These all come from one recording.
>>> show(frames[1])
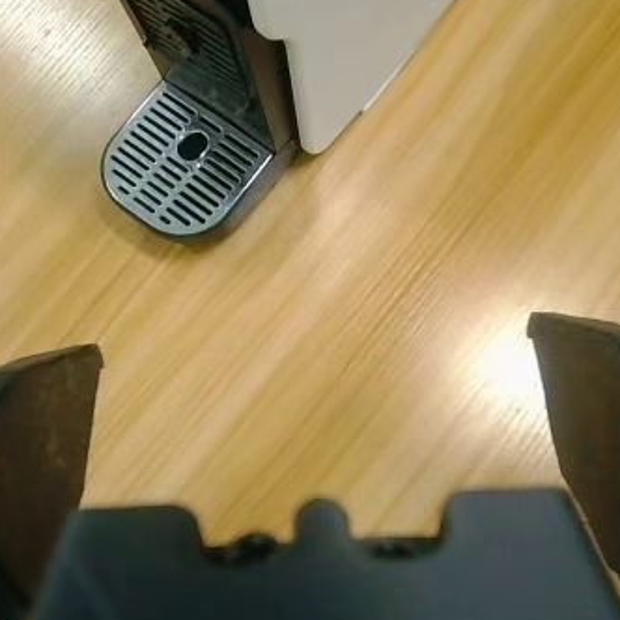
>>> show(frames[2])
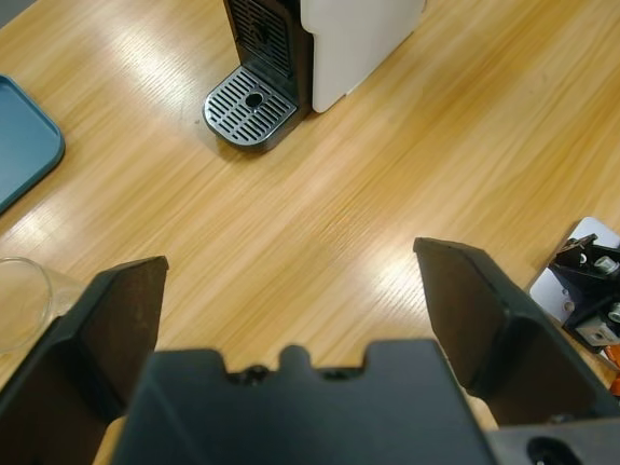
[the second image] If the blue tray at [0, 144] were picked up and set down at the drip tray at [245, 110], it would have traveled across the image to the right.
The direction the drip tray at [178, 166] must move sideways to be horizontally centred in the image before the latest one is right.
